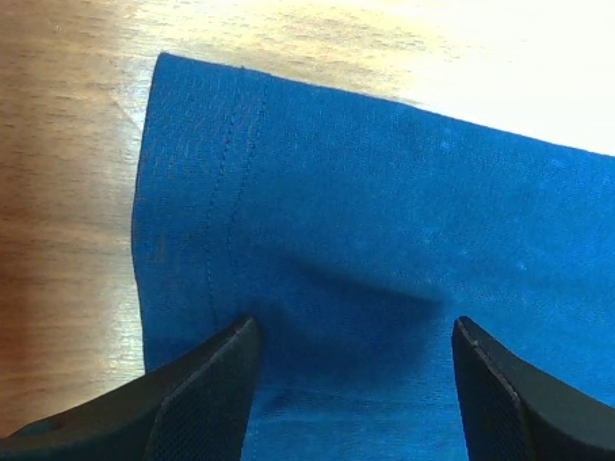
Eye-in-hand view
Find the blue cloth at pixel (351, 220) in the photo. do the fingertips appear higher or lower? In the photo, the fingertips appear lower than the blue cloth at pixel (351, 220).
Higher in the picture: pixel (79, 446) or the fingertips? In the picture, the fingertips appear higher than pixel (79, 446).
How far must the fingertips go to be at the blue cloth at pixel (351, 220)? Estimated at 3.0cm.
